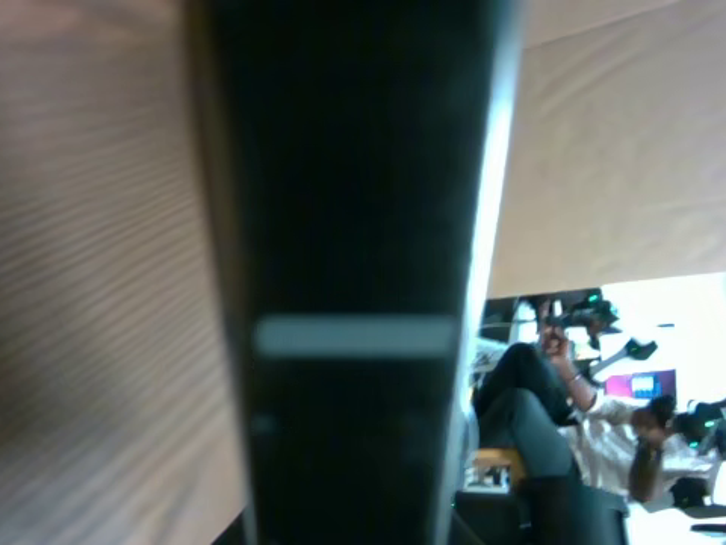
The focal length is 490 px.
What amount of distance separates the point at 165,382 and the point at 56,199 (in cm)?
8.6

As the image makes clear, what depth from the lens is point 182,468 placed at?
212 mm

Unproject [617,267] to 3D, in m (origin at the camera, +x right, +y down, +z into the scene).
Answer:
(0.432, -0.009, 0.840)

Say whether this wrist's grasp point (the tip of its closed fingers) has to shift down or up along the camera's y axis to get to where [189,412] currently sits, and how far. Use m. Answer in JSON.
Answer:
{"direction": "down", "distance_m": 0.030}

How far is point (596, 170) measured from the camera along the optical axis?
2.622 feet

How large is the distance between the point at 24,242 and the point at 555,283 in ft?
2.83

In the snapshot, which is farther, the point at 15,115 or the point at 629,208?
the point at 629,208

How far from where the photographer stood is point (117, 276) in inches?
7.69

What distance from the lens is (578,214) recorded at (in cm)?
83.2

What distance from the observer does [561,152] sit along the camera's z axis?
2.645 feet

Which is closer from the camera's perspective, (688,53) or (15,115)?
(15,115)

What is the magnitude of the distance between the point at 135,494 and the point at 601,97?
32.23 inches

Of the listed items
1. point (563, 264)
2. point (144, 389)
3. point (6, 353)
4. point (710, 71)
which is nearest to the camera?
point (6, 353)

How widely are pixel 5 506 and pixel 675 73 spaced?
0.89m

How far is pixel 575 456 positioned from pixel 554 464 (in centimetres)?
14.9

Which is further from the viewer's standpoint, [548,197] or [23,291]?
[548,197]

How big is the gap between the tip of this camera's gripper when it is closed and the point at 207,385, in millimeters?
157

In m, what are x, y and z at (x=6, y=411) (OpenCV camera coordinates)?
(-0.112, 0.044, 0.150)

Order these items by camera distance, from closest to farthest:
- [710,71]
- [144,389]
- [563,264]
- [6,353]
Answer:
[6,353], [144,389], [710,71], [563,264]

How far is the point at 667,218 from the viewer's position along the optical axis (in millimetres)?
788

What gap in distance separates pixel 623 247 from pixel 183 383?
802mm

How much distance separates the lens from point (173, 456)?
0.21m

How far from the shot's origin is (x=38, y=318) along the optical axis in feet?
0.54

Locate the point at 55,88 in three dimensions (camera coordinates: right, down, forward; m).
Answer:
(-0.117, -0.070, 0.182)

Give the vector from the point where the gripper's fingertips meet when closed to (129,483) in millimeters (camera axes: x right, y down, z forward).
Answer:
(-88, 48, 92)

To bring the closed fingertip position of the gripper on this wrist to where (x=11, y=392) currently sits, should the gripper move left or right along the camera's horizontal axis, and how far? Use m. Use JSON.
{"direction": "left", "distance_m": 0.109}

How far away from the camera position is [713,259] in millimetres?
786
